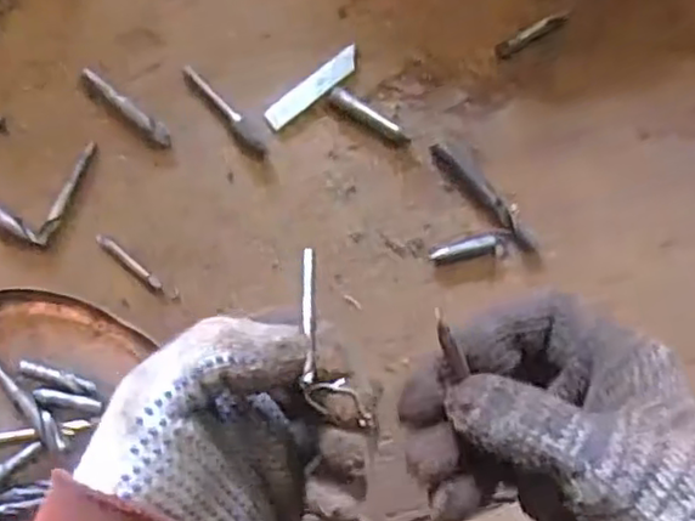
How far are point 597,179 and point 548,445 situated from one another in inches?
8.58

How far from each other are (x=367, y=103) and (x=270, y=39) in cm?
6.6

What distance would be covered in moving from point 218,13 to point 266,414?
238 mm

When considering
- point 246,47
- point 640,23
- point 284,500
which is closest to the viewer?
point 284,500

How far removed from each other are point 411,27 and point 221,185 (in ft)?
0.453

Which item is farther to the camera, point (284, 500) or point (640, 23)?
point (640, 23)

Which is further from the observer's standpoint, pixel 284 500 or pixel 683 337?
pixel 683 337

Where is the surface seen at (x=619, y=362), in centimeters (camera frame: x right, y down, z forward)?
(10.8, 4.3, 34.2)

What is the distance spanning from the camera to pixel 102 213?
420 millimetres

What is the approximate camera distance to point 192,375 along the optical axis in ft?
0.896

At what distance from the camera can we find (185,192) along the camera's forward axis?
0.431 m

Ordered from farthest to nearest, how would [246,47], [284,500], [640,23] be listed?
1. [640,23]
2. [246,47]
3. [284,500]

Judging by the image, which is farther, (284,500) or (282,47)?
(282,47)

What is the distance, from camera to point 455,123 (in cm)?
45.8

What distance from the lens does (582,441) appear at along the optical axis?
0.317 meters

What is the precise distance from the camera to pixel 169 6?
430 millimetres

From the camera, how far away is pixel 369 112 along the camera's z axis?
1.460ft

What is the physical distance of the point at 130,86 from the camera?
425mm

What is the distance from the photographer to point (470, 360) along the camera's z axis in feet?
1.116

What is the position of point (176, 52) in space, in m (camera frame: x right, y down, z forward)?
(-0.097, -0.116, 0.431)

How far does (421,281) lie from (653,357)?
14.4cm

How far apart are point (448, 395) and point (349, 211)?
14.5 centimetres

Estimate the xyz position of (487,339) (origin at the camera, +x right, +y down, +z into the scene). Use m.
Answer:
(0.056, 0.034, 0.340)
